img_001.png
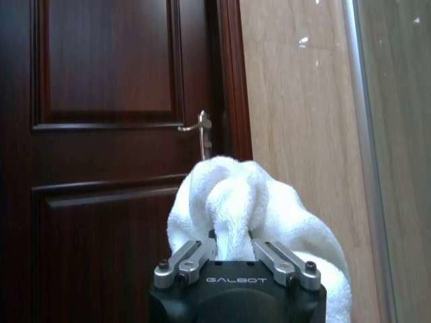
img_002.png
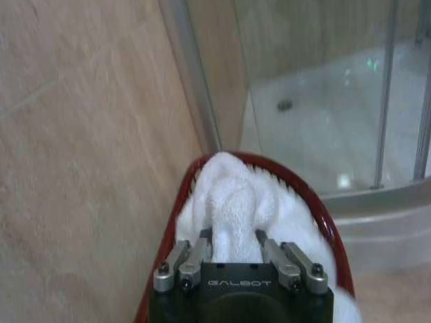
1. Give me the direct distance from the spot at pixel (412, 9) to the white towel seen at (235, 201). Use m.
0.439
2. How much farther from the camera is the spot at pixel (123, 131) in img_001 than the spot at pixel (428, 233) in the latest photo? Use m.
0.158
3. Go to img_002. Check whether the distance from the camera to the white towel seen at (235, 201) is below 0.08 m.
no
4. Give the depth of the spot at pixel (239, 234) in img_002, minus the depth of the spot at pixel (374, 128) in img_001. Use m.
-0.681
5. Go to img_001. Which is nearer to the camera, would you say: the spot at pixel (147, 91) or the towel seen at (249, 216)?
towel seen at (249, 216)
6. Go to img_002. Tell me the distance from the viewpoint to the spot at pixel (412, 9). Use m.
0.390
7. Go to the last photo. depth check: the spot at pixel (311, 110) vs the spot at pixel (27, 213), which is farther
spot at pixel (311, 110)
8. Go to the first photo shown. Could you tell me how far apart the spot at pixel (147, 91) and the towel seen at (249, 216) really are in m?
0.656
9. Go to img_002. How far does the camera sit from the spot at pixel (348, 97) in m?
0.467
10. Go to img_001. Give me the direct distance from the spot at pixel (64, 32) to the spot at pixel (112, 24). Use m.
0.141
